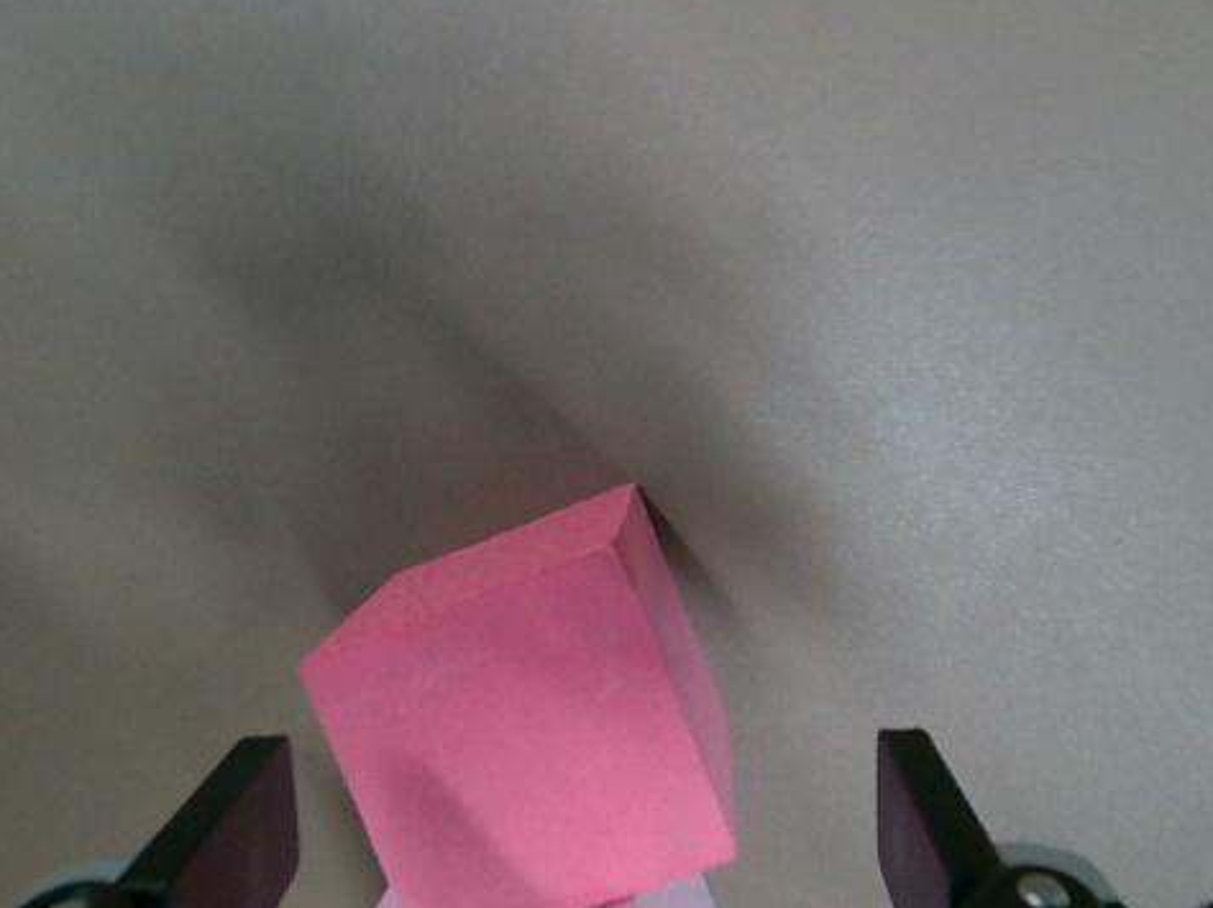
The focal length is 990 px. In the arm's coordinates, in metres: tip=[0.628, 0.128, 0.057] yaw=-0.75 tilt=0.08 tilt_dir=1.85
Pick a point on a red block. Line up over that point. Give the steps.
Red block: at (525, 753)
Spot straight below the gripper: (588, 745)
Offset right in the image ≈ -0.010 m
Offset up in the image ≈ -0.001 m
Image right, in the arm's axes = (cos(yaw), sin(yaw)) = (cos(-0.75), sin(-0.75)) = (0.732, -0.682)
Image up, in the arm's axes = (-sin(yaw), cos(yaw)) = (0.682, 0.732)
Move = offset right × image right + offset up × image up = -0.010 × (0.732, -0.682) + (-0.001) × (0.682, 0.732) = (-0.008, 0.006) m
Target = tip + move = (0.628, 0.128) + (-0.008, 0.006) = (0.620, 0.134) m
Length of the move = √((-0.008)² + 0.006²) = 0.010 m
Lined up before the move (within 0.02 m)? 0.010 < 0.02, so yes
